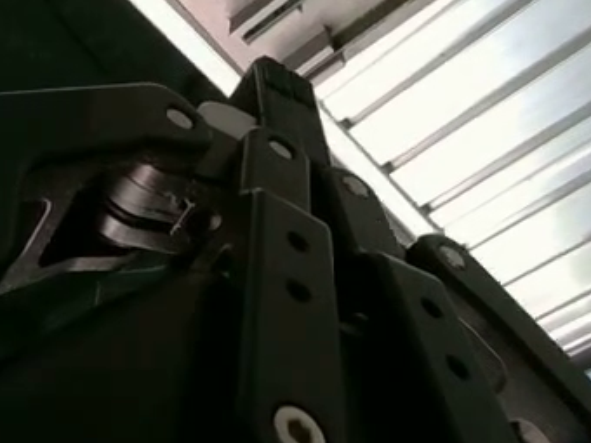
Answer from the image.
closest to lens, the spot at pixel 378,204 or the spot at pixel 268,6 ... the spot at pixel 378,204
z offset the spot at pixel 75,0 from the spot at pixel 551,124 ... 30 inches
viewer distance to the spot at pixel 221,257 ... 4 inches
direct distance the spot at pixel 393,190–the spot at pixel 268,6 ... 6 inches
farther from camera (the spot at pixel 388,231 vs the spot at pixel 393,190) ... the spot at pixel 393,190
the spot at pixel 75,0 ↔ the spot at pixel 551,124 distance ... 39 inches
